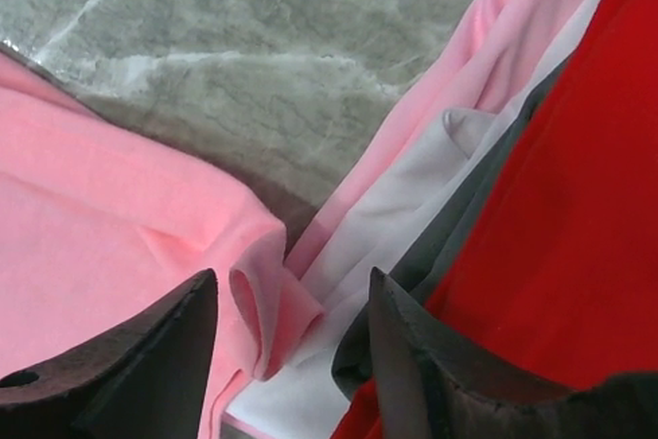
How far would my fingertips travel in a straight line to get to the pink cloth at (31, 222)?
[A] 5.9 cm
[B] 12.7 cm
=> B
